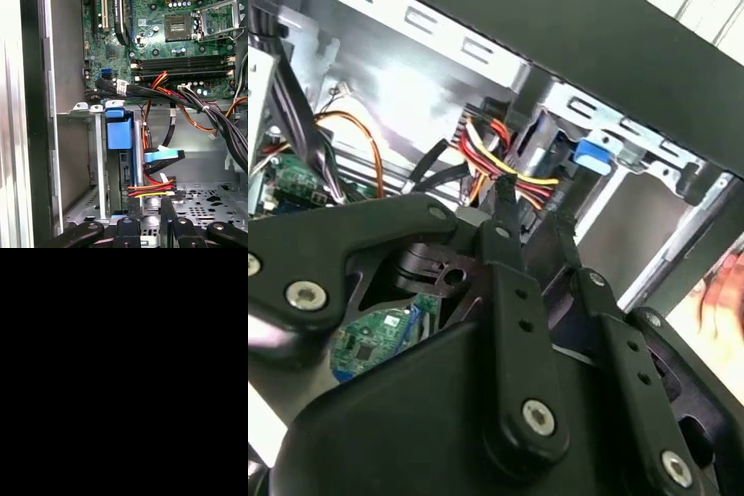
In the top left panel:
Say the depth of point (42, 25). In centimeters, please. 20.0
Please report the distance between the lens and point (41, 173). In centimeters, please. 19.7
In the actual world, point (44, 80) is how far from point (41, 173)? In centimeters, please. 8.7
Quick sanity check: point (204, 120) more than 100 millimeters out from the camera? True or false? true
